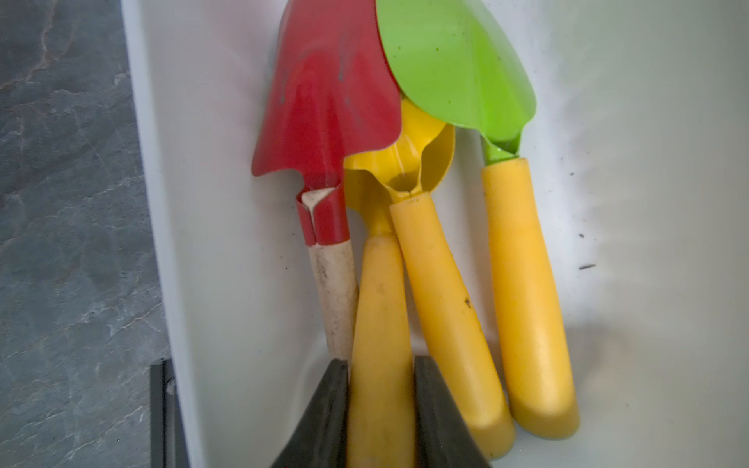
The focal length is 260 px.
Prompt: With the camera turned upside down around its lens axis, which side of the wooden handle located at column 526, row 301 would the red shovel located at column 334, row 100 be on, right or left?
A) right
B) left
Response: A) right

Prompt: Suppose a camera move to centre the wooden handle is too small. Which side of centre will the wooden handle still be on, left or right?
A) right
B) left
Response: A) right

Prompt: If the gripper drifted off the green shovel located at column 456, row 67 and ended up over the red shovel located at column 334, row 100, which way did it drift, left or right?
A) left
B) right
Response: A) left

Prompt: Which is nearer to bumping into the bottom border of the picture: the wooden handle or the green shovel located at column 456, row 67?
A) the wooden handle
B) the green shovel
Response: A) the wooden handle

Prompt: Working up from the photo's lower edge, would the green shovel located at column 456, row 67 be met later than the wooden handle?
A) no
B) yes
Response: B) yes

